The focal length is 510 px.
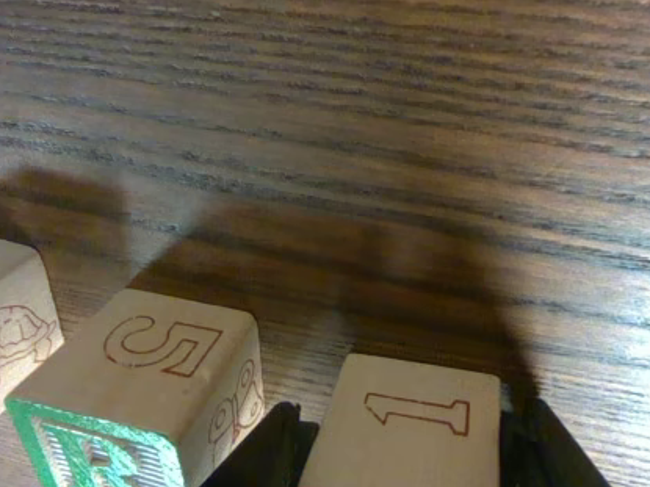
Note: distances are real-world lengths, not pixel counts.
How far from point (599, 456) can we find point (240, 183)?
8.6 centimetres

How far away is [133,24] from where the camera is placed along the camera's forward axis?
8.0cm

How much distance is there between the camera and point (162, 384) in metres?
0.09

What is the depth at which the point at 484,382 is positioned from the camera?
0.09 m

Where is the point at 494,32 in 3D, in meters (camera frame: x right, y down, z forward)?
(0.022, -0.028, 0.065)

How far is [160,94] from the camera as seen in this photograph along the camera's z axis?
0.278ft

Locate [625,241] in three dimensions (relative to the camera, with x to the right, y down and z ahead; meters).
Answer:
(0.046, 0.000, 0.073)

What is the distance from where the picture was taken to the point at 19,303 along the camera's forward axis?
4.29 inches

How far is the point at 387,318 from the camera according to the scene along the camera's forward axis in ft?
0.31

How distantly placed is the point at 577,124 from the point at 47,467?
0.342 ft

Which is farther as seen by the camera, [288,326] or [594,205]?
[288,326]

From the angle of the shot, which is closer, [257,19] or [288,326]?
[257,19]

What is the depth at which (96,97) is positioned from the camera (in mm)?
89

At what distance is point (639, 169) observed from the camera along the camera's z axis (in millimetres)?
67

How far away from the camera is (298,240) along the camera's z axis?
3.57 inches

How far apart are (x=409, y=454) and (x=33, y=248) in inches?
3.41

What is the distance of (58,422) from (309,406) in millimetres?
47

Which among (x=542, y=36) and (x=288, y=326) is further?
(x=288, y=326)

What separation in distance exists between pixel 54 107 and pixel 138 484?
6.6 centimetres

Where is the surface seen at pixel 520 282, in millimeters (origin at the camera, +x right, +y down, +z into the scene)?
(33, 7, 81)
